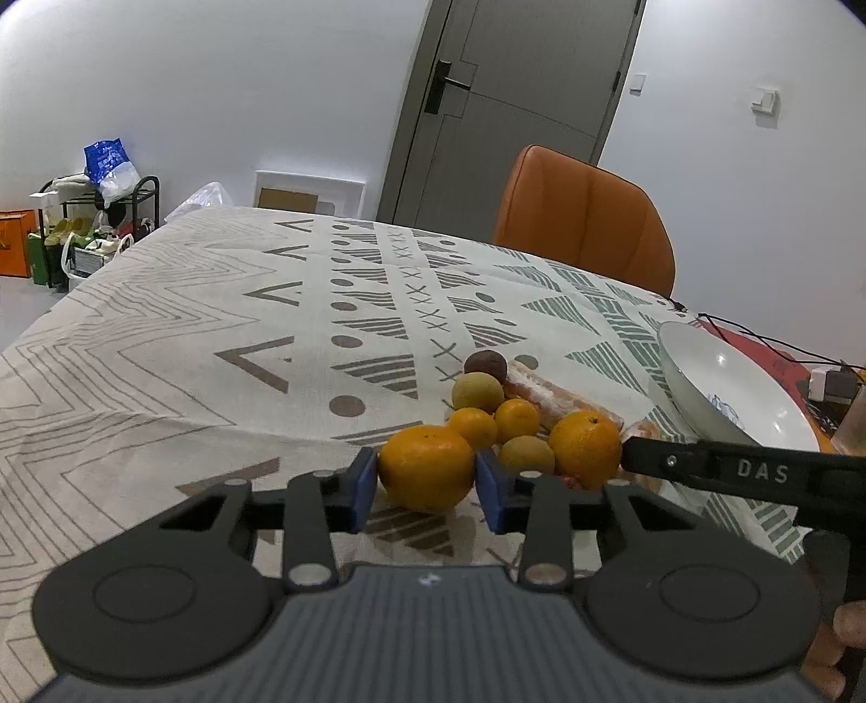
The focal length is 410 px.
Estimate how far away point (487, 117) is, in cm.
141.1
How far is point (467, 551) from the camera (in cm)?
15.2
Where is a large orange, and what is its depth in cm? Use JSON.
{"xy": [425, 464], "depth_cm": 14.5}
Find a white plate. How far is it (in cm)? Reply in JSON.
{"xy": [726, 396], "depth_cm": 32.5}
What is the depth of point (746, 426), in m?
0.29
